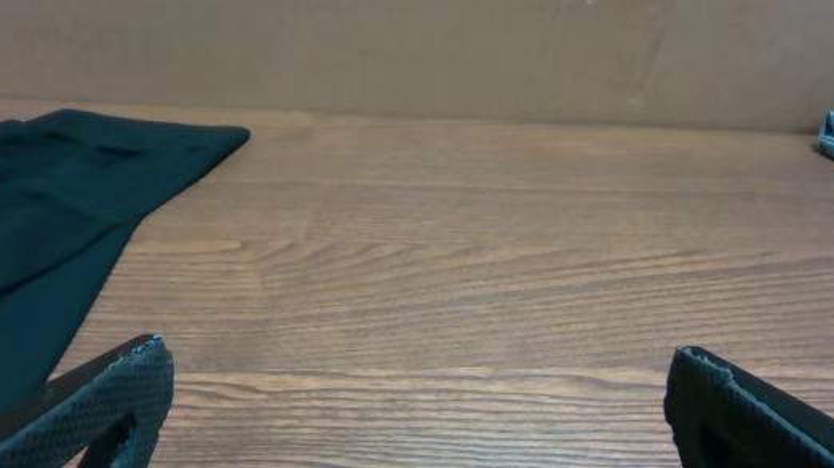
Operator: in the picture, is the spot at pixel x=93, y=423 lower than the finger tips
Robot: Yes.
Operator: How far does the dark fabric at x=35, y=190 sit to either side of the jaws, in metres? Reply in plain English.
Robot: To be in line with the dark fabric at x=35, y=190, the fingertips should slide 0.300 m left.
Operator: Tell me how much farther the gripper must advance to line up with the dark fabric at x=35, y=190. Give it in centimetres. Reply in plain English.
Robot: Looking down the gripper's axis, the fingertips are behind the dark fabric at x=35, y=190 by 28.2 cm.
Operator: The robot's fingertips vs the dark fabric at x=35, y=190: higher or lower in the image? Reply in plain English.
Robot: In the image, the robot's fingertips appear lower than the dark fabric at x=35, y=190.
